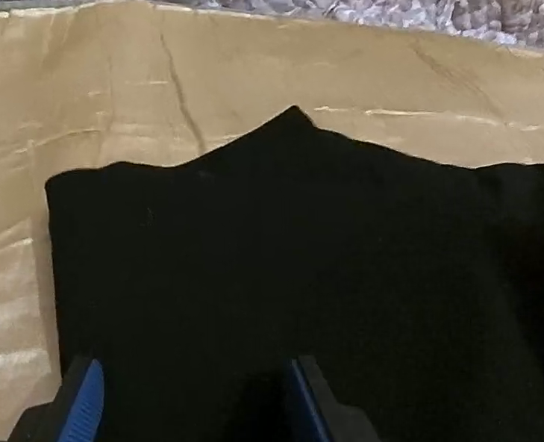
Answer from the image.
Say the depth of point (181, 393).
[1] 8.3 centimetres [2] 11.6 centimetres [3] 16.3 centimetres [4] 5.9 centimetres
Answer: 2
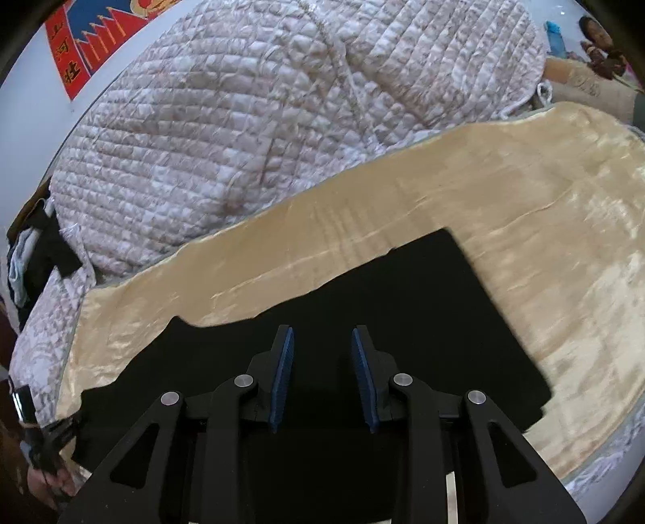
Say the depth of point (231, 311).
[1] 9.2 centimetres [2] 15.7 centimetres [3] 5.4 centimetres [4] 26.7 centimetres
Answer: 4
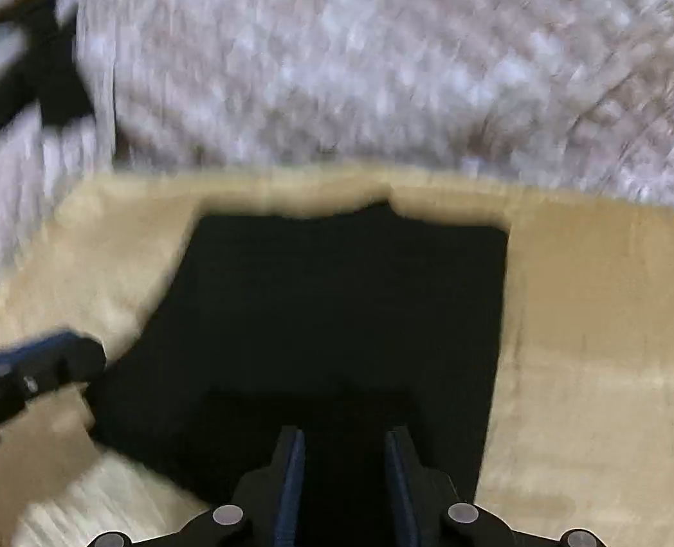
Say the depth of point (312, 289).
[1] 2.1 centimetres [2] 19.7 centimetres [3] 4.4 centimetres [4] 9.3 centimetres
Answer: 2
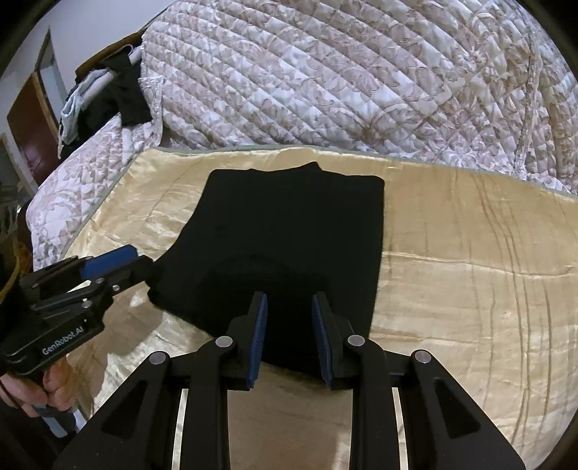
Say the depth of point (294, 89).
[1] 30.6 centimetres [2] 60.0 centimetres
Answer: 1
